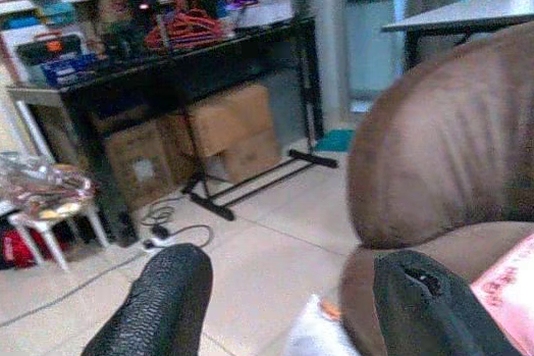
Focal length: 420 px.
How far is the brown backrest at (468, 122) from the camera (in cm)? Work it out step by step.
True size: about 35.6 cm
Opposite edges: (454, 49), (488, 221)
Size in pixels = sqrt((488 - 454)^2 + (221 - 49)^2) = 175 px
Depth = focal length * true size / size in pixels = 420 * 35.6 / 175 = 85.4 cm
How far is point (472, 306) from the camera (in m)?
0.072
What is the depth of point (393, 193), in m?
0.770
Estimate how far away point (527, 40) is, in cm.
79.1
